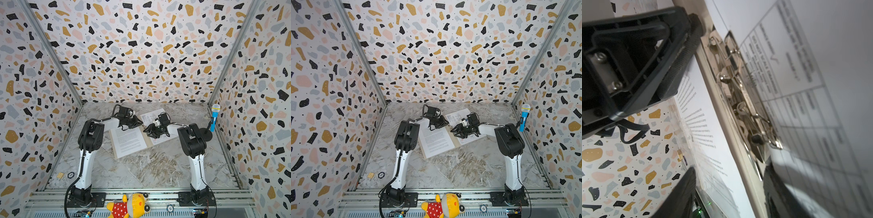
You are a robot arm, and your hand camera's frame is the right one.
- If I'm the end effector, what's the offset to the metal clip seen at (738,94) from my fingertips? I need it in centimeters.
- Go 0.7 cm right, 4.7 cm up and 2.3 cm forward.
